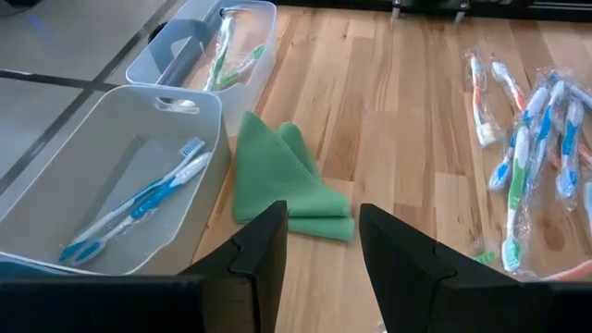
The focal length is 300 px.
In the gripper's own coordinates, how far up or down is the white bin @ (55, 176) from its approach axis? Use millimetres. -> down 46 mm
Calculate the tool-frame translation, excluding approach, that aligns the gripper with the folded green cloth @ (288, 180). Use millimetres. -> left 22 mm, down 70 mm
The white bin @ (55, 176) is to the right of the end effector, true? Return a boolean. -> false
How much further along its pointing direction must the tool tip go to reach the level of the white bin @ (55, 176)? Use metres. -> about 0.162 m
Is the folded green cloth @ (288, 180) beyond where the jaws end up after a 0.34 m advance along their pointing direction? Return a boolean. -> false
